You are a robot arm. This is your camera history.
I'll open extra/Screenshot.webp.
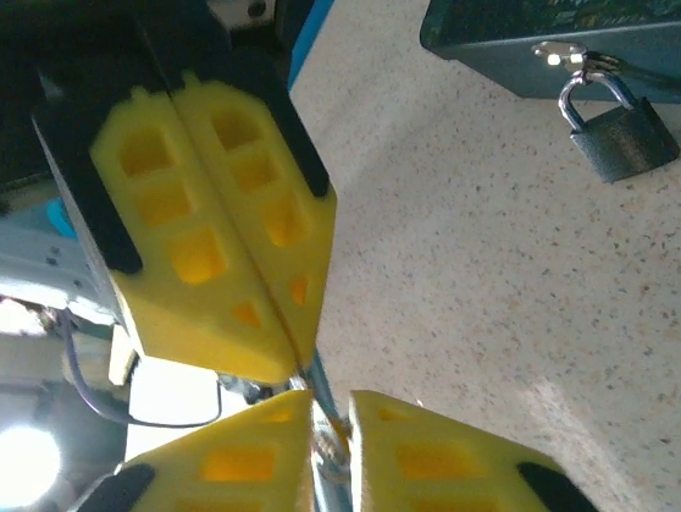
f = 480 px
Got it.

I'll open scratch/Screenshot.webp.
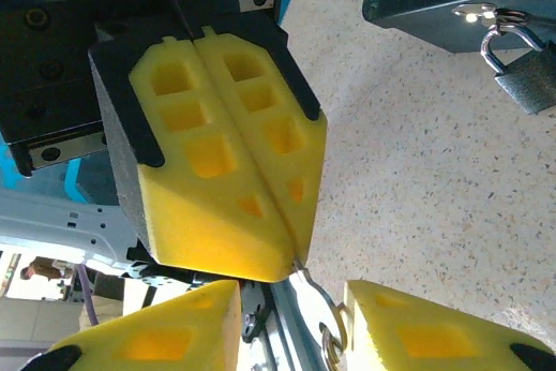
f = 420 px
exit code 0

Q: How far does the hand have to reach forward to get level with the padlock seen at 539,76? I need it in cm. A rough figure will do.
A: 13 centimetres
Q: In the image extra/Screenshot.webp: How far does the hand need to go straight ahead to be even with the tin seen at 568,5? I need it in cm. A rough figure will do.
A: 12 centimetres
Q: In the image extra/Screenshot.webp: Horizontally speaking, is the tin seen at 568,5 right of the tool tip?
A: Yes
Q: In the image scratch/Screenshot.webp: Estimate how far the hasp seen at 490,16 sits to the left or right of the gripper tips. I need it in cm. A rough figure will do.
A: 10 centimetres to the right
